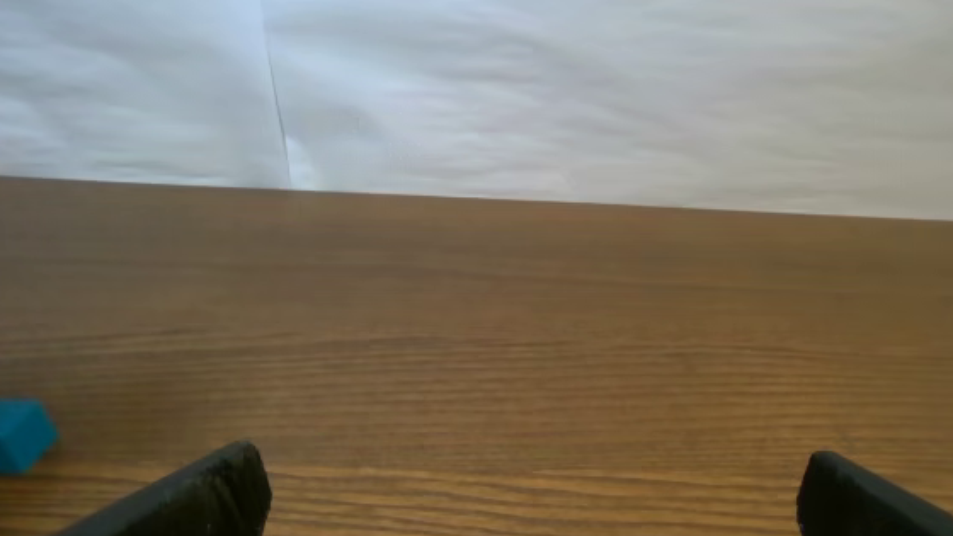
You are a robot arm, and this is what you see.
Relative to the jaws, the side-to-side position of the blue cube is ten inches left.
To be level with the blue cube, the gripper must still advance six inches.
